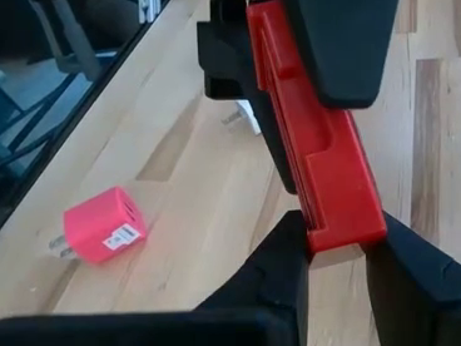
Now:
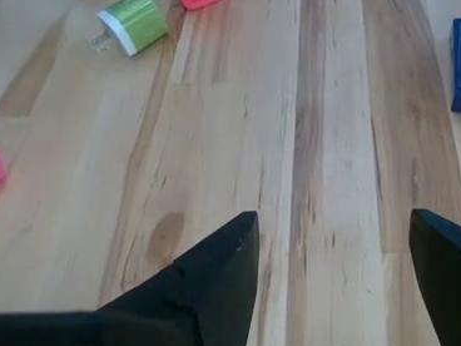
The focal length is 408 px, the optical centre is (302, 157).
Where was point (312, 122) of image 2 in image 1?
[428, 211]
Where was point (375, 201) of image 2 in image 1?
out of view
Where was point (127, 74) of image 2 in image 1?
[252, 151]
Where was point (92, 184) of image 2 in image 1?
[219, 251]
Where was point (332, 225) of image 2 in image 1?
hidden
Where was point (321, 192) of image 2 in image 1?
hidden
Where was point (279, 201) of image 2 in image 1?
hidden
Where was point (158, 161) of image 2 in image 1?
hidden
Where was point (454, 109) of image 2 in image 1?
out of view
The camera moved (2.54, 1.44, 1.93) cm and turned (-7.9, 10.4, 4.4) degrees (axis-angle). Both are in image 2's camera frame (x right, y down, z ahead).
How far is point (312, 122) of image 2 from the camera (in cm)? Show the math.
Match in image 1: (428, 211)
Lens distortion: small
Corrected for the turn = (428, 211) rotated by (7.9, -10.4, -4.4) degrees = (351, 147)
Parallax in x = 351 - 312 = 39 px
Pixels from centre = 351 - 302 = 49 px
Depth = (focal length * move right - pixels from centre * move ahead) / parallax = (408 * 2.54 - 49 * 1.93) / 39 = (1036.32 - 94.57) / 39 = 941.75 / 39 = 24.1 cm
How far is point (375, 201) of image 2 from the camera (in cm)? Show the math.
Match in image 1: out of view, so can't triangulate
Estimated depth: about 20.7 cm
